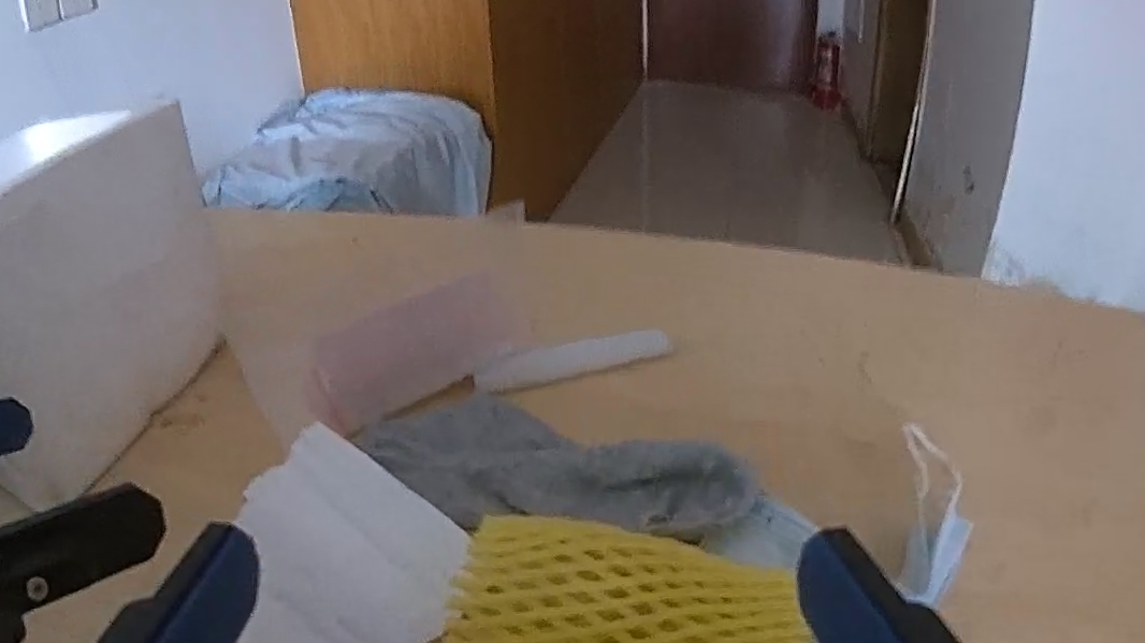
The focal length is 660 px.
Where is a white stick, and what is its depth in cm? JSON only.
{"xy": [579, 359], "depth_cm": 34.9}
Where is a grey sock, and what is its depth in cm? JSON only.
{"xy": [557, 471], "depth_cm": 26.2}
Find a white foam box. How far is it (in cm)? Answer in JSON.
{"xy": [42, 300], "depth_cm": 24.9}
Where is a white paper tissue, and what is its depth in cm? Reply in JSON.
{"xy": [343, 573], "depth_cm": 24.0}
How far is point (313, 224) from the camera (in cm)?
53.1
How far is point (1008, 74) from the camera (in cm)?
112.1
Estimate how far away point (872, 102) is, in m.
2.522
